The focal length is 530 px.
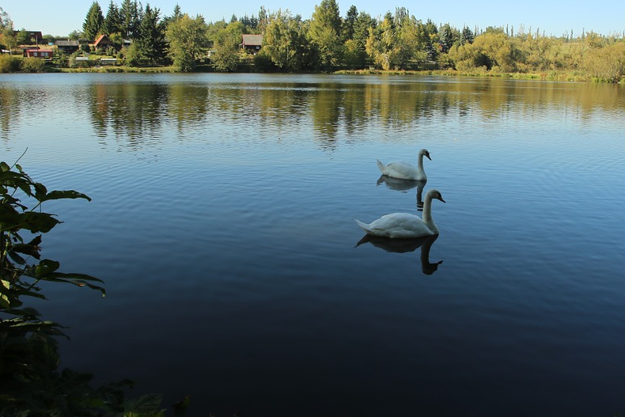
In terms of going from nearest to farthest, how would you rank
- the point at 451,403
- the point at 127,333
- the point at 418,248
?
the point at 451,403, the point at 127,333, the point at 418,248

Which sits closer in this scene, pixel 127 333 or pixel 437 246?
pixel 127 333

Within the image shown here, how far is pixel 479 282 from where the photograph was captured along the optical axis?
29.7ft

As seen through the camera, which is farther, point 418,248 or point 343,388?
point 418,248

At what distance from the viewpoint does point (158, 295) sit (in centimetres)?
861

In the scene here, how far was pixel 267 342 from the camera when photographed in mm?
7226

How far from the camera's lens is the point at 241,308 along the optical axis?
814 cm

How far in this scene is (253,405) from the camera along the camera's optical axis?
5978 millimetres

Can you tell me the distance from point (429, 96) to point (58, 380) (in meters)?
48.9

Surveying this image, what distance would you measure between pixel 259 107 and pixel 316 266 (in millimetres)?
27873

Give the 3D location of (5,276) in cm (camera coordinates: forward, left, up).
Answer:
(324, 176, -38)

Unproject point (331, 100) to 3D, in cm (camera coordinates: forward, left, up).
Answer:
(4229, -162, 871)

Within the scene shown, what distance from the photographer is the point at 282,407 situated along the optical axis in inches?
235

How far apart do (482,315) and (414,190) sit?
778cm

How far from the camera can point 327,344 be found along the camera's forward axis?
23.6 ft

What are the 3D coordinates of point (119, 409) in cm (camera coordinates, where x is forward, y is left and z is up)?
(354, 120, -125)

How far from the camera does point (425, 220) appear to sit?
1126 centimetres

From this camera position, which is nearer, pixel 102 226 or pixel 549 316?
pixel 549 316

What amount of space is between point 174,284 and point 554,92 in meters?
60.7

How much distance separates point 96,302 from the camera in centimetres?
841

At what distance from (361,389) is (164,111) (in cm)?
2974

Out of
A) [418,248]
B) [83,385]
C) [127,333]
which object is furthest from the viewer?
[418,248]

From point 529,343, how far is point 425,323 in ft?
4.67
